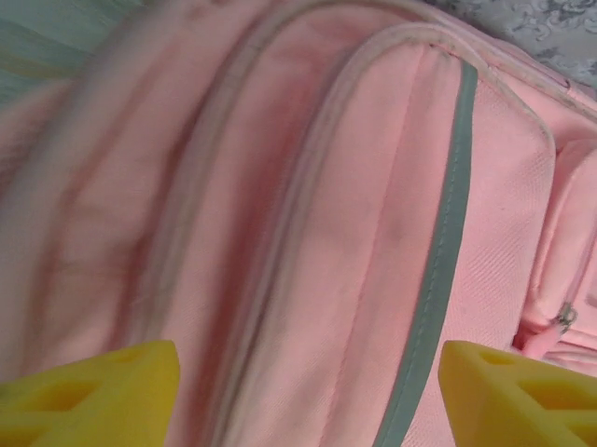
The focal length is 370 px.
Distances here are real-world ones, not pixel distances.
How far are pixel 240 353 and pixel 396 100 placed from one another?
3.93 inches

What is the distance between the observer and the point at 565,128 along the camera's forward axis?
195mm

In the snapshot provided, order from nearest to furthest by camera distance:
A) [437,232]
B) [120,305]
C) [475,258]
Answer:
[120,305] < [437,232] < [475,258]

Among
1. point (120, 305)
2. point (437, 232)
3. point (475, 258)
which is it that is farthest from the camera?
point (475, 258)

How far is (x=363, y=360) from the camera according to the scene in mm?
121

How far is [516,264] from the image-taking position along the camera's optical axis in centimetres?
18.0

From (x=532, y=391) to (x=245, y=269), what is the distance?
78 mm

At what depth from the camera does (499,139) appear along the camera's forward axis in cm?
16.5

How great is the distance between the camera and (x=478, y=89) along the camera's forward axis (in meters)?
0.15

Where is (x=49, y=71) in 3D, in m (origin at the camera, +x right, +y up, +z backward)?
(-0.106, 0.064, -0.151)

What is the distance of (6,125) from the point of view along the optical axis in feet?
0.47

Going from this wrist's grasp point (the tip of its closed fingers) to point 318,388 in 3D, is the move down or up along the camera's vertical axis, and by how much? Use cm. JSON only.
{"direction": "down", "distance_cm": 1.8}

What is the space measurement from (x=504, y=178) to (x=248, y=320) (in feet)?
0.45

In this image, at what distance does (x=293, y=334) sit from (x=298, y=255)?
2.4 centimetres

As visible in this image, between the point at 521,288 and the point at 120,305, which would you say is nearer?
the point at 120,305

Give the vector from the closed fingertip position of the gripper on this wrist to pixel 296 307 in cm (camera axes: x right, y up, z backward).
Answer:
(-0.3, 1.0, -1.7)

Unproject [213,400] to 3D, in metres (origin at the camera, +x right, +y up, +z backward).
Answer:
(-0.027, -0.052, -0.108)

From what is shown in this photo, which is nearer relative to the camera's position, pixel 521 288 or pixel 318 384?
pixel 318 384

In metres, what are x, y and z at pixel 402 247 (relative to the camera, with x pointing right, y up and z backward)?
(0.034, -0.008, -0.126)

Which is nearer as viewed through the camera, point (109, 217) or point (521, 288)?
point (109, 217)

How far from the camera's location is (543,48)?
23.7cm

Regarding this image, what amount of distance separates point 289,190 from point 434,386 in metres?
0.12

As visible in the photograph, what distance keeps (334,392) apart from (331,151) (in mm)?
79

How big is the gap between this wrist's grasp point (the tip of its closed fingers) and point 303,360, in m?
0.02

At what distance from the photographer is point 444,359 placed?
0.297 feet

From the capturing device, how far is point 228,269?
4.42 inches

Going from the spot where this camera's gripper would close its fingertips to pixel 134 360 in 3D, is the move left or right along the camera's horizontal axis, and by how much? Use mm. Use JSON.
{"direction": "left", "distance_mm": 37}
